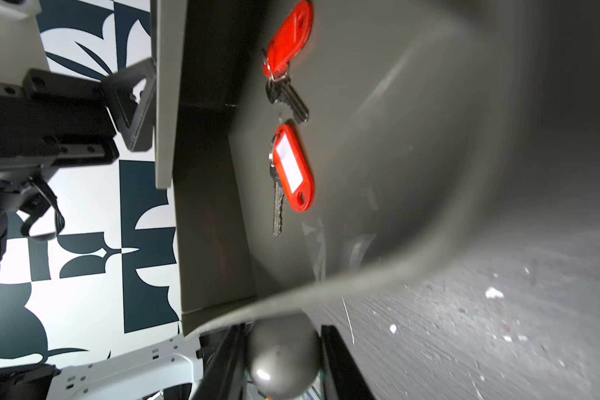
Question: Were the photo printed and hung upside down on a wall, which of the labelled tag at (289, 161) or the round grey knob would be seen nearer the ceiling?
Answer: The round grey knob.

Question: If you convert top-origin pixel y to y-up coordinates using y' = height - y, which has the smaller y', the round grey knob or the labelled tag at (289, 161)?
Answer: The round grey knob.

